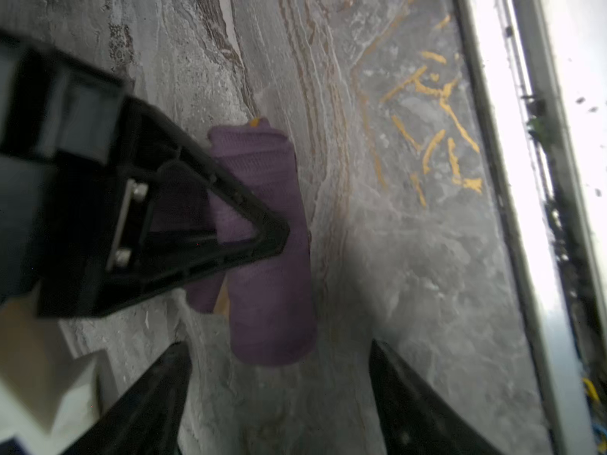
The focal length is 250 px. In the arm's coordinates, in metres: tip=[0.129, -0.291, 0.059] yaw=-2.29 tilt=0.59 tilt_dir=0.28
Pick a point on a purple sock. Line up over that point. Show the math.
Purple sock: pixel (272, 300)
Going straight down, the gripper lands at: (323, 301)
Offset right in the picture ≈ -0.016 m
Offset up in the picture ≈ 0.009 m
Picture right, in the arm's axes = (cos(yaw), sin(yaw)) = (cos(-2.29), sin(-2.29)) = (-0.659, -0.752)
Picture up, in the arm's axes = (-sin(yaw), cos(yaw)) = (0.752, -0.659)
Move = offset right × picture right + offset up × picture up = -0.016 × (-0.659, -0.752) + 0.009 × (0.752, -0.659) = (0.017, 0.006) m
Goal = tip + move = (0.129, -0.291) + (0.017, 0.006) = (0.146, -0.285) m
Length of the move = √(0.017² + 0.006²) = 0.018 m
Lined up already (within 0.02 m)? 0.018 < 0.02, so yes
